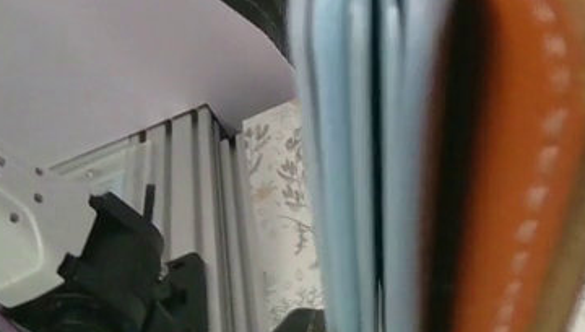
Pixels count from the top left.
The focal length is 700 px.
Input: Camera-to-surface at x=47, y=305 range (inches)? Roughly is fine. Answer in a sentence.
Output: It's roughly 17 inches from the lens.
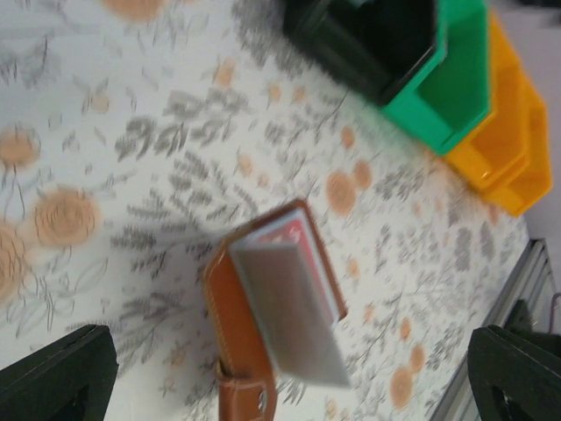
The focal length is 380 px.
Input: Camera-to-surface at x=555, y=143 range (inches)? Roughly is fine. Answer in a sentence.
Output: It's roughly 27 inches from the lens.
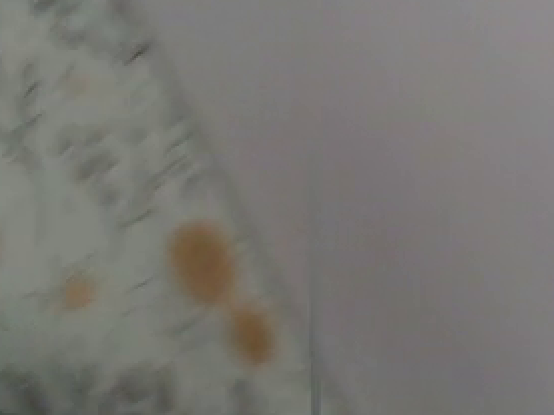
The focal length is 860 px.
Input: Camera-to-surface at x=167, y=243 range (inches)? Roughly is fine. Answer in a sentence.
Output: It's roughly 15 inches from the lens.
